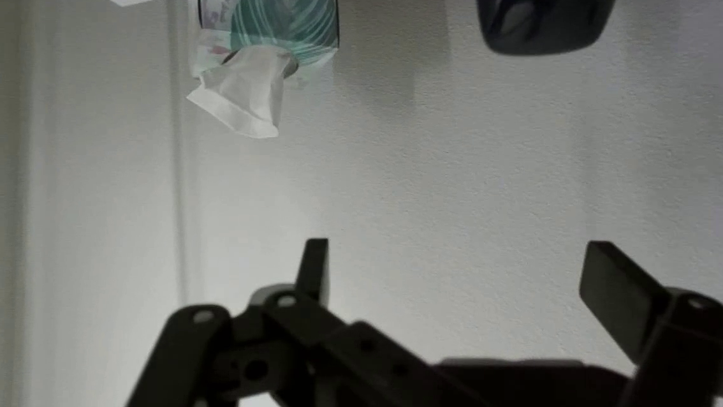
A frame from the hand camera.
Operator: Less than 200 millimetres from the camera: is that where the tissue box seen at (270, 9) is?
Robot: no
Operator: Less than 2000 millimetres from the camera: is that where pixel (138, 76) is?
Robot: yes
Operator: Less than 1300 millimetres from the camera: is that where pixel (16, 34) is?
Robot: yes
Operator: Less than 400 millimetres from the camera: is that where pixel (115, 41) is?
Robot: no
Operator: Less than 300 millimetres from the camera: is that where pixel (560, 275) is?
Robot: no
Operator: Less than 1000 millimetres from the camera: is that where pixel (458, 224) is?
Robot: yes
